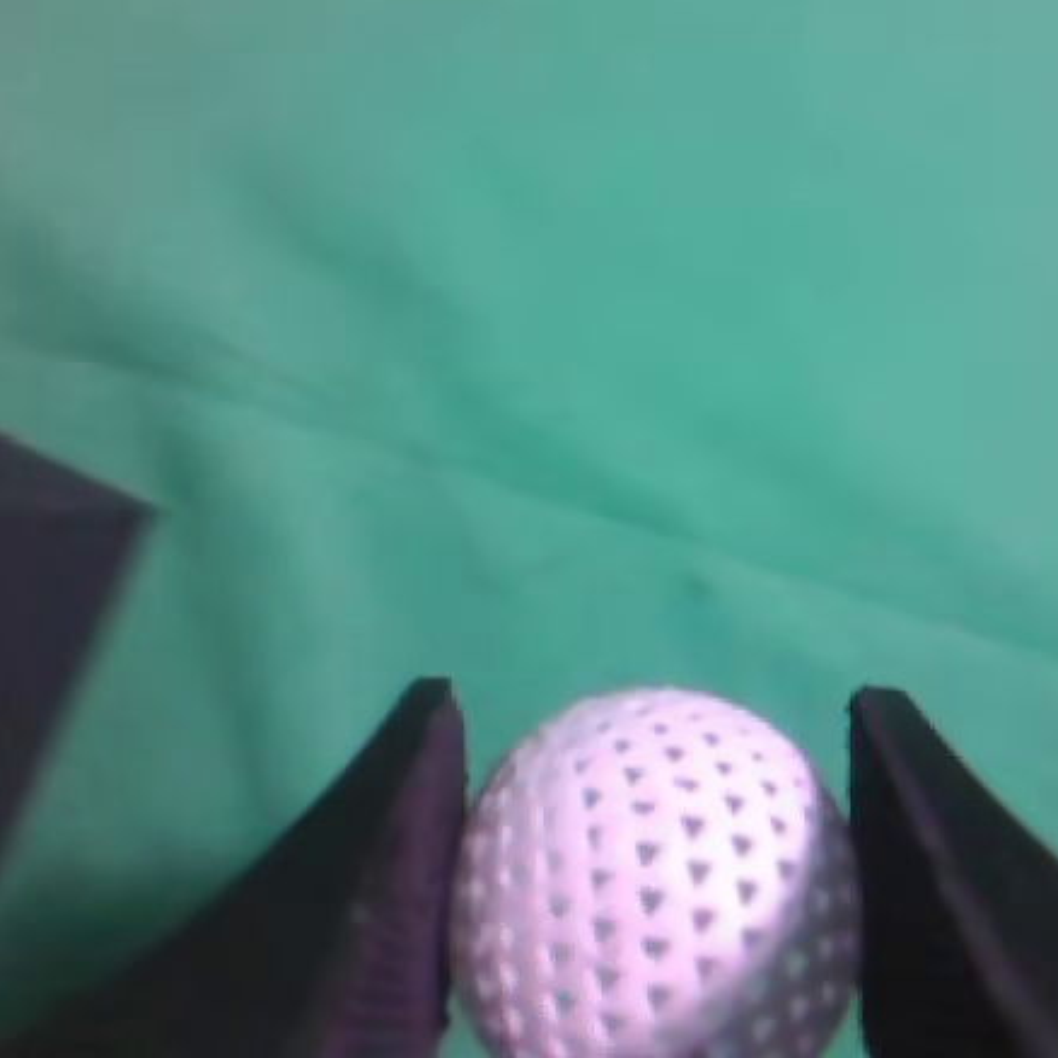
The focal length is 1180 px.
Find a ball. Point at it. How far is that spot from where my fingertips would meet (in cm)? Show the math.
Where the fingertips would meet: pixel (648, 683), depth ≈ 12.1 cm
Ball: pixel (655, 878), depth ≈ 9.8 cm
Ahead = object depth - fingertip depth = 9.8 - 12.1 = -2.3 cm
Right of the fingertips ≈ 0.1 cm
Down from the fingertips ≈ 1.1 cm
Distance = √(ahead² + right² + down²) = √((-2.3)² + 0.1² + 1.1²) = 2.6 cm
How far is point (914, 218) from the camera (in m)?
0.255
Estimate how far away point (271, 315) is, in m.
0.247
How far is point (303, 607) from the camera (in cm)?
24.1
